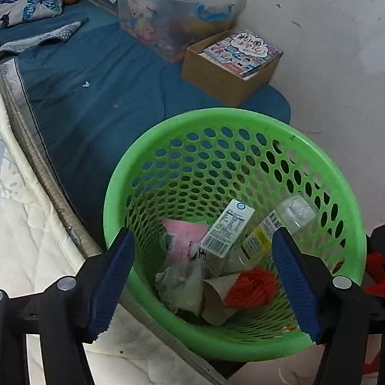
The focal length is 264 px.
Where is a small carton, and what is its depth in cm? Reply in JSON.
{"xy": [228, 228], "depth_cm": 37.6}
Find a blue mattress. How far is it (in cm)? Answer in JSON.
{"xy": [100, 93], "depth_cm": 67.7}
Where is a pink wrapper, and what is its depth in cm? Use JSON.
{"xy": [182, 229], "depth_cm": 37.6}
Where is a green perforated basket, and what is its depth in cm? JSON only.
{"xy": [159, 149], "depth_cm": 27.9}
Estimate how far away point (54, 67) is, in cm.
71.0
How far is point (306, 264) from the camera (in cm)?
8.5
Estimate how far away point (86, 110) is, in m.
0.630
